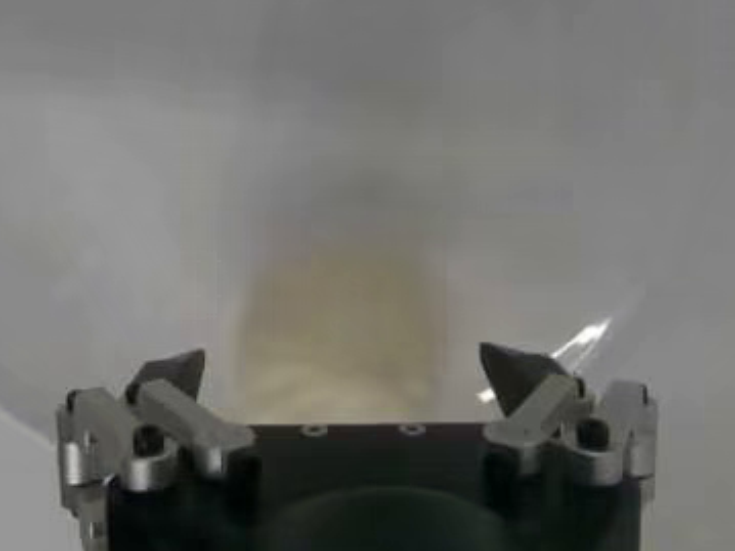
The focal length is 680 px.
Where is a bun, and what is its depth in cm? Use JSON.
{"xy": [342, 320], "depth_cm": 27.0}
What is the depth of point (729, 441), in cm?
33.0
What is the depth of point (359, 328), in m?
0.271
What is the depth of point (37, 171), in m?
0.239
